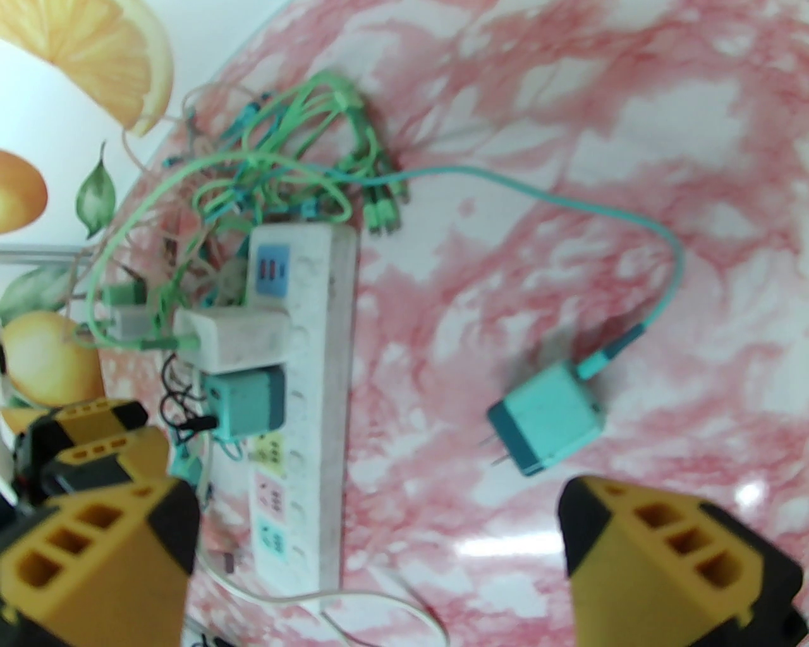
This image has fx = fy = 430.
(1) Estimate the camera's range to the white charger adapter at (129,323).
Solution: 351 millimeters
